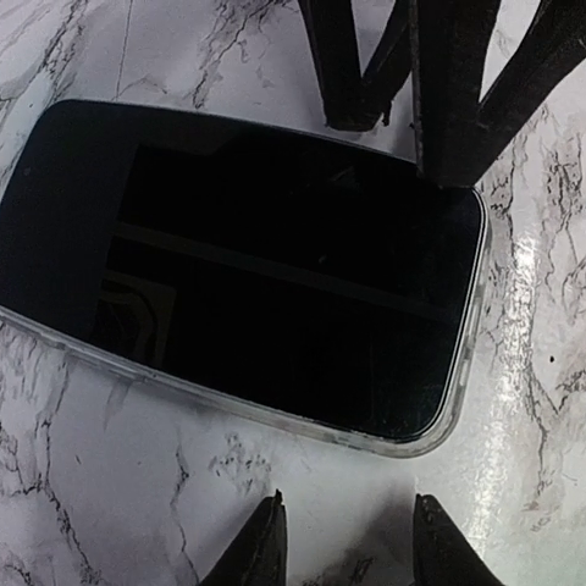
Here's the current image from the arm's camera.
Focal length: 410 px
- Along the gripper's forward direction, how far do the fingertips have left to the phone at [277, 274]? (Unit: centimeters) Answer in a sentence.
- The axial distance from the jaws to the phone at [277, 274] is 2.9 centimeters.
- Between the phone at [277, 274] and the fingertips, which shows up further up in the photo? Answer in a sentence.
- The phone at [277, 274] is further up in the photo.
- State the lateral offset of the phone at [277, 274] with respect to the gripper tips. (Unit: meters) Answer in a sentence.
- The left/right gap between the gripper fingers and the phone at [277, 274] measures 0.017 meters left.
